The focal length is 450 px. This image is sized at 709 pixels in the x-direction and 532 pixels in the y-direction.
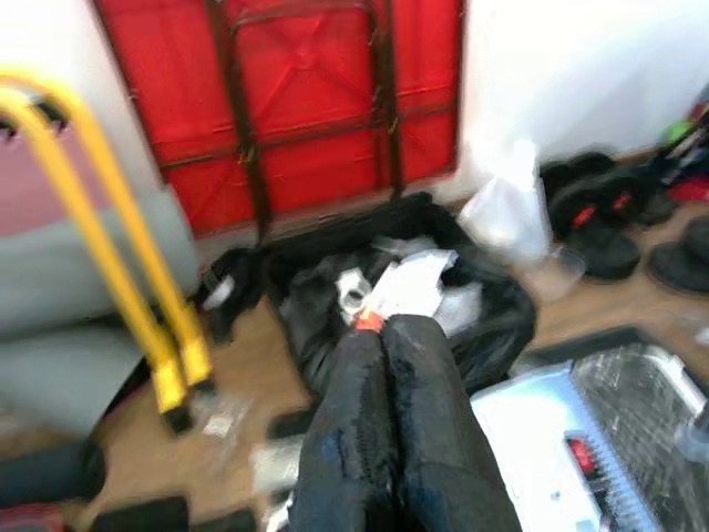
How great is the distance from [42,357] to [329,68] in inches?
36.46

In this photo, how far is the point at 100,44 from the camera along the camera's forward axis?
38.94 inches

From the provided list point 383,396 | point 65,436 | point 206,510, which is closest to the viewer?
point 383,396

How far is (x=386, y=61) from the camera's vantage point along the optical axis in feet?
3.668

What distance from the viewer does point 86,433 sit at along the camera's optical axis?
0.936 m

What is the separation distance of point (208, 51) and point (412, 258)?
0.663m

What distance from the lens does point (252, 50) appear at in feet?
3.398

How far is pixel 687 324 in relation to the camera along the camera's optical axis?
111.8 cm

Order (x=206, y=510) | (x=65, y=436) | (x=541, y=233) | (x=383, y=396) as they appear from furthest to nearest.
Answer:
(x=541, y=233), (x=65, y=436), (x=206, y=510), (x=383, y=396)

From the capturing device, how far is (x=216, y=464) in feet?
2.981

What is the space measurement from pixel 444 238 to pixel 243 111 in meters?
0.574

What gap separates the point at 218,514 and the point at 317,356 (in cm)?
34.4

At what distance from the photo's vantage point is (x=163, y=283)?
1015 mm

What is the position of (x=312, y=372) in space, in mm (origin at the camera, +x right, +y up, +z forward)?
(-89, -195, 816)

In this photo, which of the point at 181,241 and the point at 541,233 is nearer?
the point at 181,241

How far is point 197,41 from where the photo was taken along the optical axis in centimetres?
99.2

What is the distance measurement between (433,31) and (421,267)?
0.642 m

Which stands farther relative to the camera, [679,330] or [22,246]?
[679,330]

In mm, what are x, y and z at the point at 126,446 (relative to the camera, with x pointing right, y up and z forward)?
(-522, -399, 983)

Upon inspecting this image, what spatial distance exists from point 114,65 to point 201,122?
0.209m

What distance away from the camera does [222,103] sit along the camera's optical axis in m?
1.081

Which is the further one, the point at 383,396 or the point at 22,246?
the point at 22,246

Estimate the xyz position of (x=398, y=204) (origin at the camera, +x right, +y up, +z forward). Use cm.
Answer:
(8.8, 15.0, 108.6)
